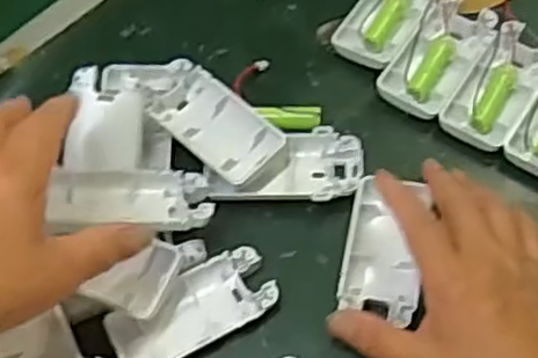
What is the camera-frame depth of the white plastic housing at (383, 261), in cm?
45.6
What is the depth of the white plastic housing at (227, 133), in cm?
48.6
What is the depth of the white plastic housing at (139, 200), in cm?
45.1
